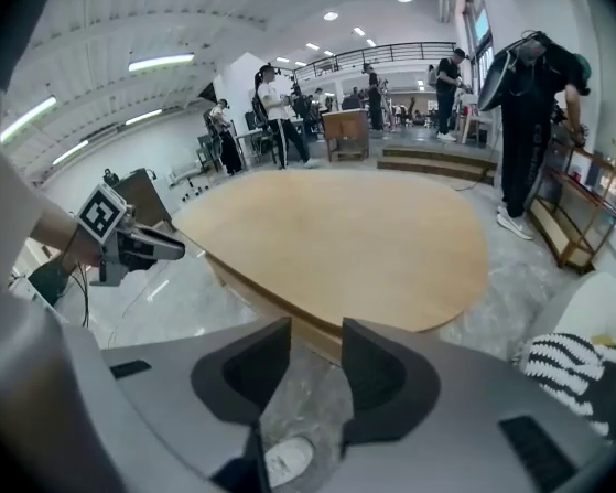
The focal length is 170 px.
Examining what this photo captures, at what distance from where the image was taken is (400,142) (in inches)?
78.33

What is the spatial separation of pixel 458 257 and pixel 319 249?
205 mm

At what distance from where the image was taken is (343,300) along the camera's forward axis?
0.589ft

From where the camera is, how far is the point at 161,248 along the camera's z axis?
0.221 m

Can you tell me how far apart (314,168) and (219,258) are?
2480mm

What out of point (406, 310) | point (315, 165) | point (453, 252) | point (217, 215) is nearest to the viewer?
point (406, 310)

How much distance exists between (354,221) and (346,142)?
274.6 cm

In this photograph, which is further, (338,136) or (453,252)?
(338,136)

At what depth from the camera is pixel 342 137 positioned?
211.5cm

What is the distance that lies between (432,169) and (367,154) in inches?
44.35

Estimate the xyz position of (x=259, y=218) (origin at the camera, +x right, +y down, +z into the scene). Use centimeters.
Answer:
(-11.3, -6.3, 37.6)

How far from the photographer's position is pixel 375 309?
0.163 meters

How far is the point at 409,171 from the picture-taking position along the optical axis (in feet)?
5.459

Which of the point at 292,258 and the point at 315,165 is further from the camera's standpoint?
the point at 315,165

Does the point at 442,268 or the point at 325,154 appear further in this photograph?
the point at 325,154

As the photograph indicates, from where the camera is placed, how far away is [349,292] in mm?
186

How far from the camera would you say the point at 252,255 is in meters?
0.274

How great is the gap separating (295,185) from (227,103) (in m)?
3.607

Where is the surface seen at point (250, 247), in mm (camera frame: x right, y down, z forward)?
(-103, 2, 293)

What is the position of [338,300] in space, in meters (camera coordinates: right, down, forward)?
(0.034, 0.061, 0.181)

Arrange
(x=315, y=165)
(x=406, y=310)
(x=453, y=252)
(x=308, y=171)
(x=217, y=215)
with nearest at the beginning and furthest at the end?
(x=406, y=310), (x=453, y=252), (x=217, y=215), (x=308, y=171), (x=315, y=165)

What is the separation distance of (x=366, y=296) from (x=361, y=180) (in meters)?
0.381

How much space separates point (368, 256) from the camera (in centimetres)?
22.2
